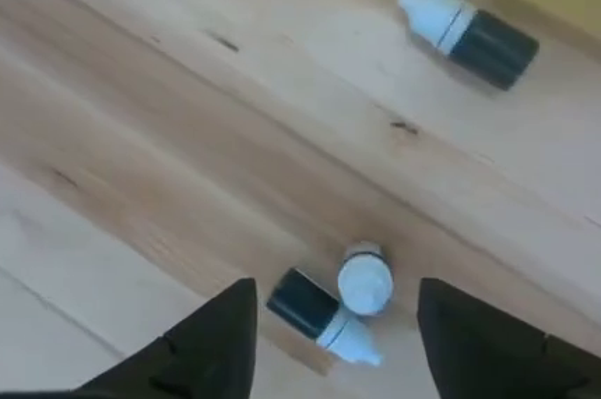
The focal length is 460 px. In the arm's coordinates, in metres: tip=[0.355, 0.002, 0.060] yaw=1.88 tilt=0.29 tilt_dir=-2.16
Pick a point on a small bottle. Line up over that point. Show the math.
Small bottle: at (481, 42)
Going straight down, the gripper lands at: (351, 253)
Gap right in the image ≈ 0.041 m
Gap up in the image ≈ 0.071 m
Image right, in the arm's axes = (cos(yaw), sin(yaw)) = (cos(1.88), sin(1.88)) = (-0.304, 0.953)
Image up, in the arm's axes = (-sin(yaw), cos(yaw)) = (-0.953, -0.304)
Move = gap right × image right + gap up × image up = 0.041 × (-0.304, 0.953) + 0.071 × (-0.953, -0.304) = (-0.080, 0.017) m
Goal = tip + move = (0.355, 0.002) + (-0.080, 0.017) = (0.275, 0.019) m
Distance to move = √((-0.080)² + 0.017²) = 0.082 m
Lined up to begin with (within 0.02 m)? 0.082 ≥ 0.02, so no
